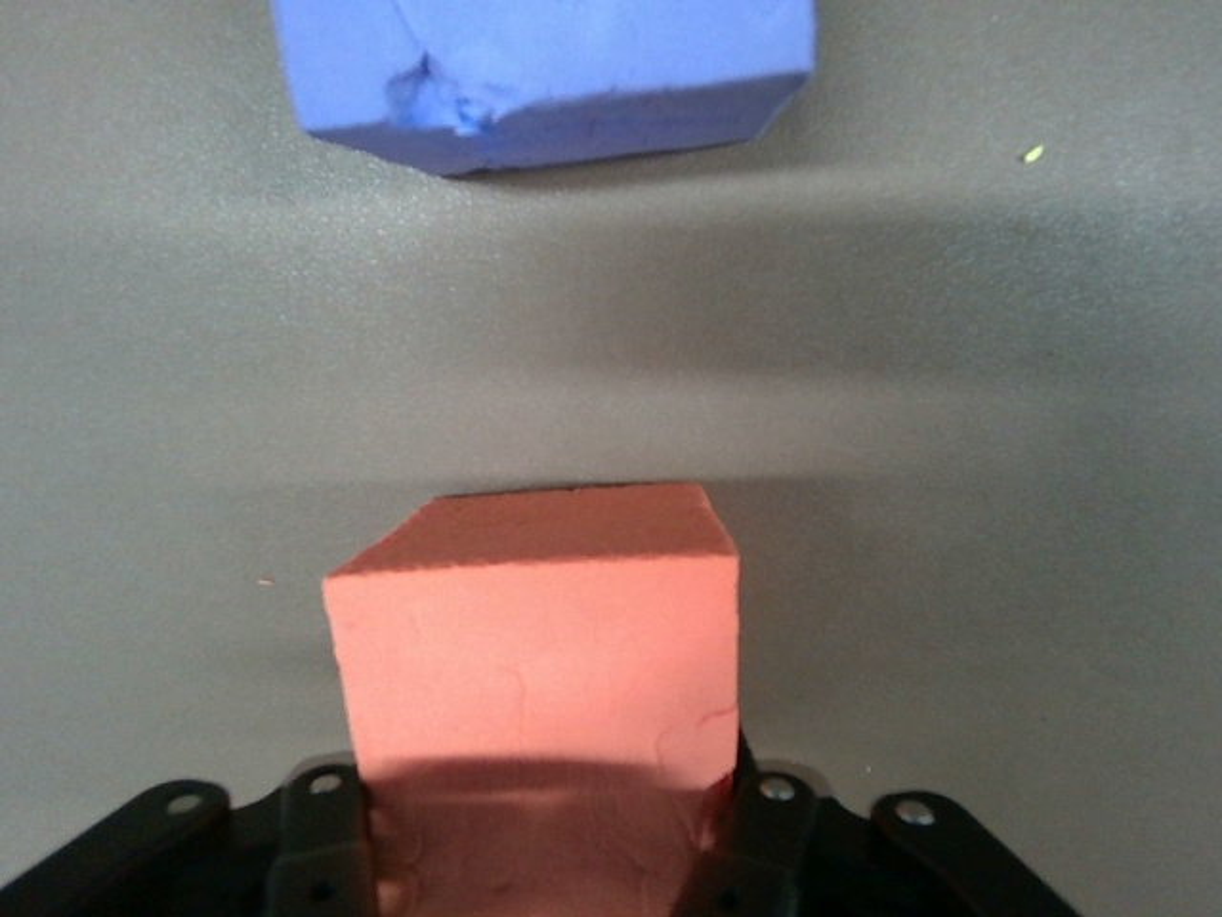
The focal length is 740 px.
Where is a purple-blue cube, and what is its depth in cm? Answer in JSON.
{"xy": [545, 79], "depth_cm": 8.5}
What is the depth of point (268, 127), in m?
0.142
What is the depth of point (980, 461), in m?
0.154
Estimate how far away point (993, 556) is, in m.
0.160
